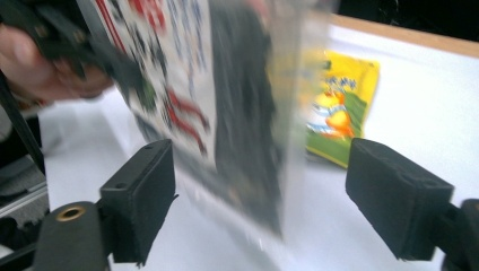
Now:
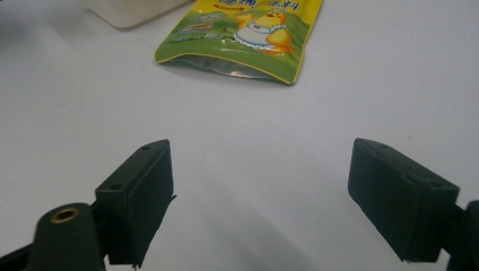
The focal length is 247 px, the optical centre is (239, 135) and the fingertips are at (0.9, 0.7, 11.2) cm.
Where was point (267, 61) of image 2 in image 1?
[327, 144]
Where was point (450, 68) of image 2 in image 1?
out of view
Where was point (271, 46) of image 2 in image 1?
[331, 128]
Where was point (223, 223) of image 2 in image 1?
out of view
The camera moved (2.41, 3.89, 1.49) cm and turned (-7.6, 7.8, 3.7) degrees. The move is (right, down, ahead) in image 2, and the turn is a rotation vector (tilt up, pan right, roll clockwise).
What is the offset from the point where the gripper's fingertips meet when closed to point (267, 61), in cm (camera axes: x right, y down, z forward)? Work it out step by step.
In image 1: (327, 144)
Lens distortion: small
Corrected for the turn = (327, 144) rotated by (7.6, -7.8, -3.7) degrees = (290, 107)
Shift in y = 107 - 61 = 46 px
Pixels from centre = 107 - 135 = -28 px
Depth = (focal length * move down - pixels from centre * move ahead) / shift = (247 * 3.89 - (-28) * 1.49) / 46 = (960.83 - (-41.72)) / 46 = 1002.55 / 46 = 21.8 cm
Right of the camera = (x - centre x) * depth / focal length = (267 - 239) * 21.8 / 247 = 2.5 cm
Down from the camera = (y - centre y) * depth / focal length = (61 - 135) * 21.8 / 247 = -6.5 cm
Offset = (right, down, depth) - fingertips = (2.5, -6.5, 21.8) - (0.9, 0.7, 11.2) = (1.6, -7.2, 10.6) cm
Would closing now pinch that exact spot? no
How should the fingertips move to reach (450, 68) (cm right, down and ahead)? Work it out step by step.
In image 1: out of view, so can't triangulate
Depth by eye ≈ 21.5 cm
Right of the camera ≈ 18.6 cm
Down from the camera ≈ -5.9 cm
Offset = (right, down, depth) - fingertips = (18.6, -5.9, 21.5) - (0.9, 0.7, 11.2) = (17.7, -6.6, 10.3) cm
Would closing now pinch that exact spot? no
